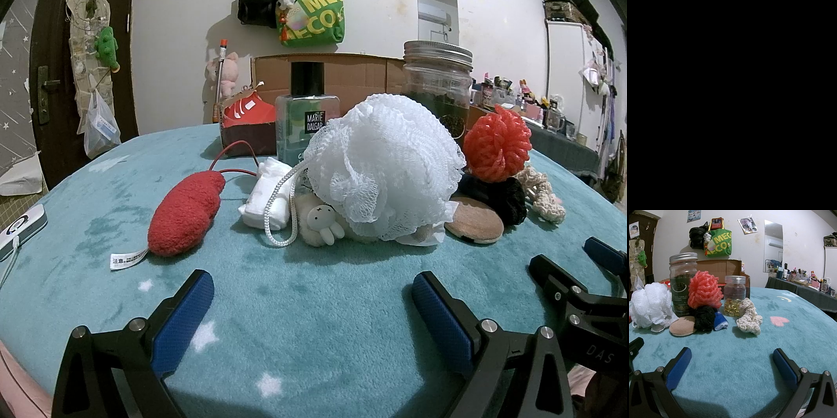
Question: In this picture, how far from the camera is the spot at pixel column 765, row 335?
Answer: 14.3 centimetres

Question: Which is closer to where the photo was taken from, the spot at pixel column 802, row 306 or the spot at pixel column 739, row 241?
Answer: The spot at pixel column 802, row 306

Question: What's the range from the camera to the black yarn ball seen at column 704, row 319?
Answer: 13.4 centimetres

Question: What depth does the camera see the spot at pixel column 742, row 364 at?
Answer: 9.6 centimetres

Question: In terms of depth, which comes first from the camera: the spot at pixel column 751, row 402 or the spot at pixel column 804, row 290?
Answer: The spot at pixel column 751, row 402

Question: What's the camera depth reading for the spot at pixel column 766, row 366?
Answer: 9.2 centimetres

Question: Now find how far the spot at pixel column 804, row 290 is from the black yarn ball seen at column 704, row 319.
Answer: 88.6 centimetres

